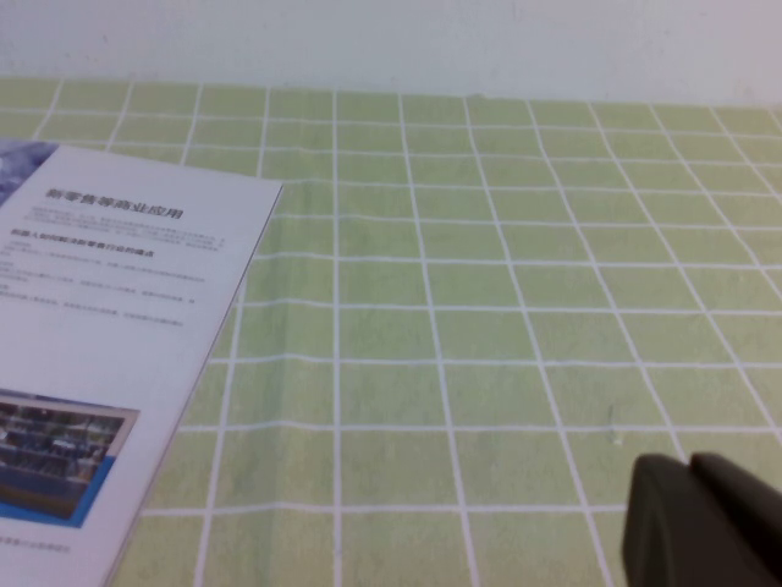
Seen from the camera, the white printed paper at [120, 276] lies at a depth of 371 millimeters.
